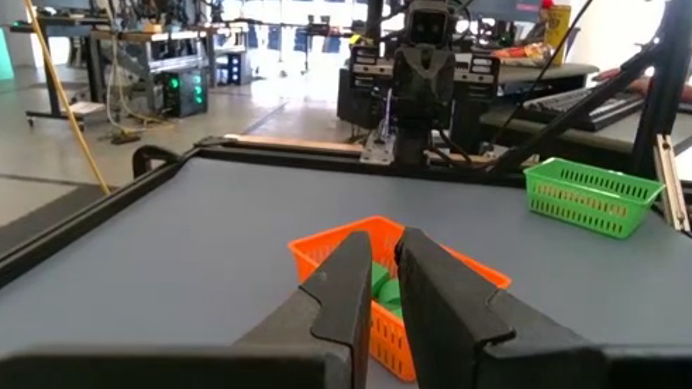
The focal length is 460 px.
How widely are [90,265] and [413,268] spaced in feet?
1.491

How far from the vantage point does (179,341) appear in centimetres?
35.9

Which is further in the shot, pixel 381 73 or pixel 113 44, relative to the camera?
pixel 113 44

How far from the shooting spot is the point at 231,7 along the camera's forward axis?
4735mm

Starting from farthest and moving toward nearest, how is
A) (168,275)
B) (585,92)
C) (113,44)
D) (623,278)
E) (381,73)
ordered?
(113,44) → (585,92) → (381,73) → (623,278) → (168,275)

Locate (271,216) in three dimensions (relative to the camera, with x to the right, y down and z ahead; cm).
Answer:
(-9.5, 2.7, 58.3)

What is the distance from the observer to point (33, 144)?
351.5 centimetres

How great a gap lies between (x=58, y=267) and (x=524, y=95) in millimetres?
894

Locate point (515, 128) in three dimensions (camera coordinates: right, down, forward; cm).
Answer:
(33.2, -12.9, 89.4)

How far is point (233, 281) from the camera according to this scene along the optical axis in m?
0.441

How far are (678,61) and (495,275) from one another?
51.7cm

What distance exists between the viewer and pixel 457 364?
2.63 inches

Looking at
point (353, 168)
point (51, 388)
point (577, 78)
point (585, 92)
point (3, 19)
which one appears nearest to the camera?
point (51, 388)

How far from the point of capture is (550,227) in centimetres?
59.3

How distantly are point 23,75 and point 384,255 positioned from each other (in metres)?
6.301

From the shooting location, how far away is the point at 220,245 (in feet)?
1.657

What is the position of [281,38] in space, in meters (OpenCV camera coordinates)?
(-0.688, -1.653, 4.781)

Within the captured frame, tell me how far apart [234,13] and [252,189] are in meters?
4.637

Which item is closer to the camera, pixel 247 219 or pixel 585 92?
pixel 247 219

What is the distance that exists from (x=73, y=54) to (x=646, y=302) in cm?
523.4

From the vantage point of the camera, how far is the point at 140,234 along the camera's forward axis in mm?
517

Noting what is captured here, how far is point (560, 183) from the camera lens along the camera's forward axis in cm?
60.1

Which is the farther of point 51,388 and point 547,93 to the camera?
point 547,93
